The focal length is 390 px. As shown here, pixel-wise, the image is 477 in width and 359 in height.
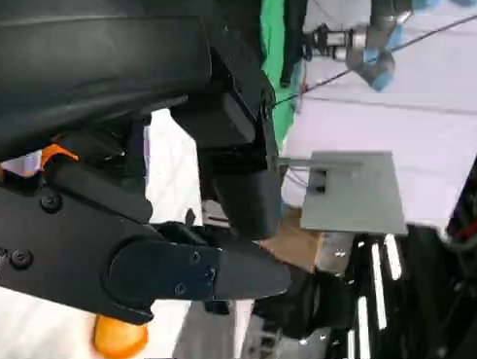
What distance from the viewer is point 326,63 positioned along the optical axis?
1883 mm

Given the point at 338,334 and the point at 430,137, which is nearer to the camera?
the point at 430,137

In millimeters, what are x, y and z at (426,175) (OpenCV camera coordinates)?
(989, -20, 2069)

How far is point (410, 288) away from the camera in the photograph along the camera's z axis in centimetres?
465.9

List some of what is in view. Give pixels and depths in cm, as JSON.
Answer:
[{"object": "bread", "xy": [121, 338], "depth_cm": 37.6}]

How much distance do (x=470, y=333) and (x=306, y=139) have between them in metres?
2.48

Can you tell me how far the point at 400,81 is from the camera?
6.127ft

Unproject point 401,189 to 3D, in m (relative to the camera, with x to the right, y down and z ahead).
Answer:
(0.891, 0.054, 2.139)

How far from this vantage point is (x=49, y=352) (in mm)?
333

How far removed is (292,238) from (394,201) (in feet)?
1.19

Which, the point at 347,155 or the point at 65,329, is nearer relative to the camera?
the point at 65,329

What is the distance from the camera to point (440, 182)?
2070mm

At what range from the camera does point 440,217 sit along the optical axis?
2.18 m

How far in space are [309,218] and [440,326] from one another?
348.7 centimetres

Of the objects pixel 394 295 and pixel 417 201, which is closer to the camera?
pixel 417 201

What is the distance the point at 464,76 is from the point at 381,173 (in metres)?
0.78

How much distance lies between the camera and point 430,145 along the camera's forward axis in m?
1.99

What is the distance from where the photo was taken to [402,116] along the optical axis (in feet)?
6.39
